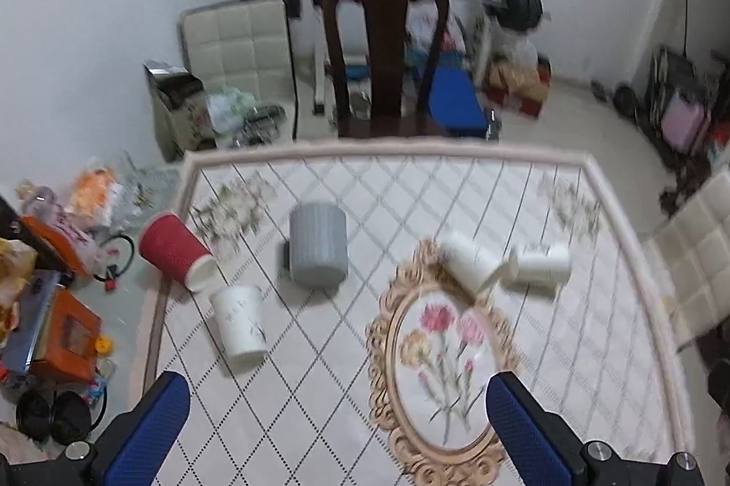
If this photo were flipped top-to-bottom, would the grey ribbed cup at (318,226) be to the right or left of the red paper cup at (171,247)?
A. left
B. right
B.

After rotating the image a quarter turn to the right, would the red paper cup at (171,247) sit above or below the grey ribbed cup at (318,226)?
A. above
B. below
A.

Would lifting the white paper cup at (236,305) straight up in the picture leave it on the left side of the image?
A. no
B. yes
B.

